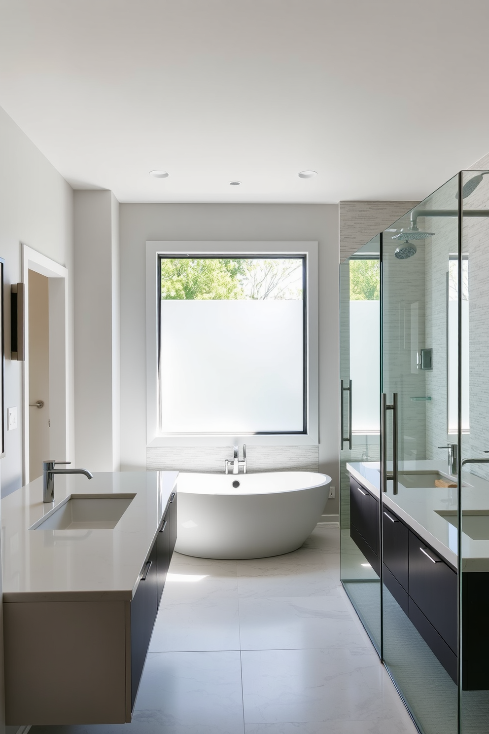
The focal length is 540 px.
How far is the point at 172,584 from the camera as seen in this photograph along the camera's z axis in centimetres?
342

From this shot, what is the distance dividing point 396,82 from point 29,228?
2.08m

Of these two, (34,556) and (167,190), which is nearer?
(34,556)

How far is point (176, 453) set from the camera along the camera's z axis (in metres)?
4.45

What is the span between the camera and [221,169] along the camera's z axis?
11.8 feet

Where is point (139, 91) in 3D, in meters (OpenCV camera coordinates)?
(-0.50, -1.30, 2.53)

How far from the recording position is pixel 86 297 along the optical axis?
411cm

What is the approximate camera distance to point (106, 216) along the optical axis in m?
4.11

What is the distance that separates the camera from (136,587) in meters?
1.53

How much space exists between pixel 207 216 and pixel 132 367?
54.7 inches

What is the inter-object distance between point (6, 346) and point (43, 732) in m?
1.70

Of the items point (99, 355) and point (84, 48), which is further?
point (99, 355)

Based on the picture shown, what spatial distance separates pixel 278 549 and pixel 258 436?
0.99m

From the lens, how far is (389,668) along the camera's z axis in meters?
2.43

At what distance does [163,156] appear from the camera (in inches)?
132

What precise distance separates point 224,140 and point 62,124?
0.89 meters

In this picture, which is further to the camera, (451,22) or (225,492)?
(225,492)

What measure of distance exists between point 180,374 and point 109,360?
0.70m

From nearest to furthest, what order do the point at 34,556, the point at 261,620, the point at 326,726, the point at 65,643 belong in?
the point at 65,643 → the point at 34,556 → the point at 326,726 → the point at 261,620

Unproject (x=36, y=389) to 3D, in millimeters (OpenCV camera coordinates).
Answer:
(-1723, 190, 4453)

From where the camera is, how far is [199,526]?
3682 mm

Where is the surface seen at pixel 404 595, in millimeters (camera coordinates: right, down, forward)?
(648, 926, 2176)

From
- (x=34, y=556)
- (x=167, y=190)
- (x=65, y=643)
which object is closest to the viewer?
(x=65, y=643)
